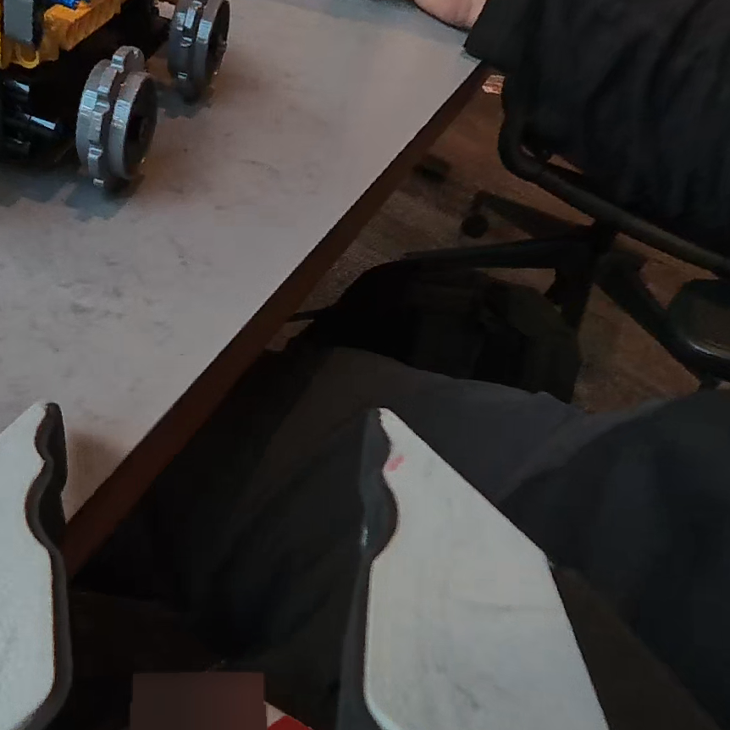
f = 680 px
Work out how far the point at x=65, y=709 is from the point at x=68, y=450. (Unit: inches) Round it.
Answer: 4 in
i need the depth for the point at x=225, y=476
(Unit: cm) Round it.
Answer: 35 cm
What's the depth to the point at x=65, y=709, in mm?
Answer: 63 mm
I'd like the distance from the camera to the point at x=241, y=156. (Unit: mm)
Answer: 265 mm
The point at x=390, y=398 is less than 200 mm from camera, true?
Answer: nope
